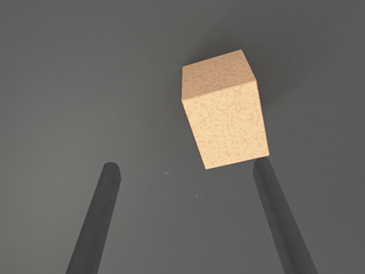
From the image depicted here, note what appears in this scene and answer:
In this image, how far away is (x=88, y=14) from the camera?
0.748 feet

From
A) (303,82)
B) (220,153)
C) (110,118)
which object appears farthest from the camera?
(110,118)

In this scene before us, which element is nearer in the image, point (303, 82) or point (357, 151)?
point (303, 82)

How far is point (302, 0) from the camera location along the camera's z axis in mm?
221

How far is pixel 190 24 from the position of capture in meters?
0.232

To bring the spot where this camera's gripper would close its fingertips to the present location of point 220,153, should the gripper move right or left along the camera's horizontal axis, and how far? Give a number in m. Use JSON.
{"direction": "right", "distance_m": 0.029}

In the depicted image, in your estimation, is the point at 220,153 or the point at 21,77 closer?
the point at 220,153

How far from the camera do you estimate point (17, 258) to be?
0.427 meters

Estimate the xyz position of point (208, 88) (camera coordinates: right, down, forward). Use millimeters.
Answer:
(18, -34, 203)

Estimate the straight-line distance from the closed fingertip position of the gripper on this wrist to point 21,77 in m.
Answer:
0.222

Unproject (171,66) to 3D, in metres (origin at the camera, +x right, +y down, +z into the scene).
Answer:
(-0.010, -0.062, 0.252)

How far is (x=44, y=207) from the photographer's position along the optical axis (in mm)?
361

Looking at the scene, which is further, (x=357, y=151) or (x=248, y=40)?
(x=357, y=151)

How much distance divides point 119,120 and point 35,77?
0.274 ft

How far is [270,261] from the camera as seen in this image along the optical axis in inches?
16.69

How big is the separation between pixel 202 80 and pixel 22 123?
0.633 ft

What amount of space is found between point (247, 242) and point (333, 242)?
119 millimetres

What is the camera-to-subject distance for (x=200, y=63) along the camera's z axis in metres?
0.243

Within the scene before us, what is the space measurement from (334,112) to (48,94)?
0.273 m

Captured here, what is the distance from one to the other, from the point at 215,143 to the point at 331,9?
0.138m

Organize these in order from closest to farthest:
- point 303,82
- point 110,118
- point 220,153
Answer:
point 220,153 < point 303,82 < point 110,118

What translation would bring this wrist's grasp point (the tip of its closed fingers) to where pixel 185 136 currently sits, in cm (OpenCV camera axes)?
(0.2, -1.3, 18.7)

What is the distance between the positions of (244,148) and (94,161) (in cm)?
17.3

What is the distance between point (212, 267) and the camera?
0.434 m

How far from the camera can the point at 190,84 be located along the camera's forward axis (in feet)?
0.713

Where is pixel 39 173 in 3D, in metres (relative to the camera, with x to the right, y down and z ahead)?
(-0.163, 0.042, 0.328)
